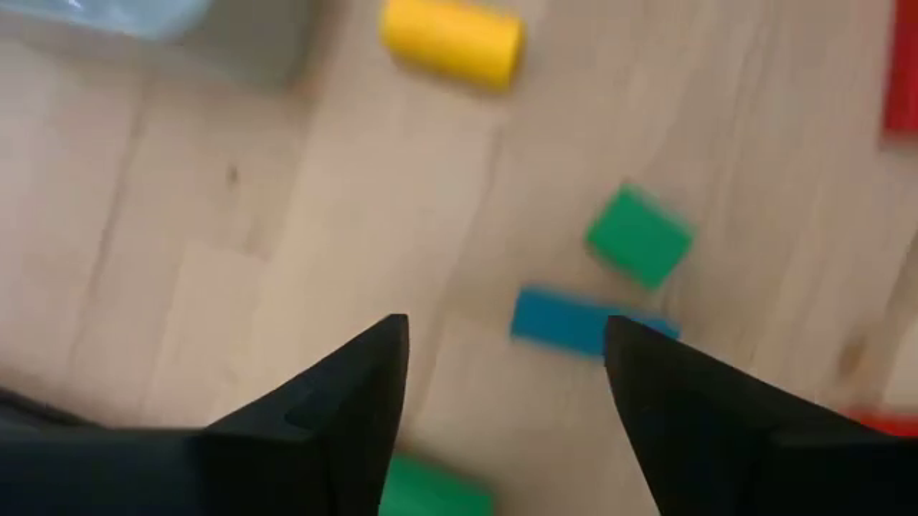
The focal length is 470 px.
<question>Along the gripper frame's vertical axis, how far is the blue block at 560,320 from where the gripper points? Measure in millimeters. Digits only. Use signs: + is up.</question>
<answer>-40</answer>
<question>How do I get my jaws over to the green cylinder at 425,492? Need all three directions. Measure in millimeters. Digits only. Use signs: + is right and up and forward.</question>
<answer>[-27, -115, 66]</answer>
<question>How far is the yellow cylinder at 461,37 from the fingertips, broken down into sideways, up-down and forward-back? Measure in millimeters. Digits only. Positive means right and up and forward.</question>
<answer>[-11, 78, 120]</answer>
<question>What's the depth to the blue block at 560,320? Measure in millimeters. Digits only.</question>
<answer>208</answer>
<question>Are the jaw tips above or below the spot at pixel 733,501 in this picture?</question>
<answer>above</answer>
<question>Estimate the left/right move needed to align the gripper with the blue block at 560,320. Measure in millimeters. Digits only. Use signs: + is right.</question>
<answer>33</answer>
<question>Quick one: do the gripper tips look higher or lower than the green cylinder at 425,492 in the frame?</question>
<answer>higher</answer>
